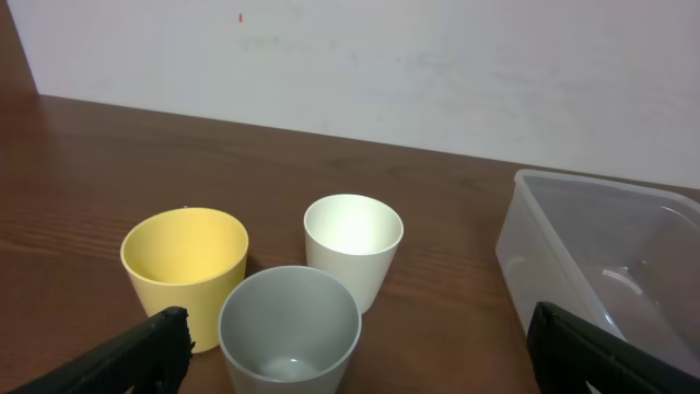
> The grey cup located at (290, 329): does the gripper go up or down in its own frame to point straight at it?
down
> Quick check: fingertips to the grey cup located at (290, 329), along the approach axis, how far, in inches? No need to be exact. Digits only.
4
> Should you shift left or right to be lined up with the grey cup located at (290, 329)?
left
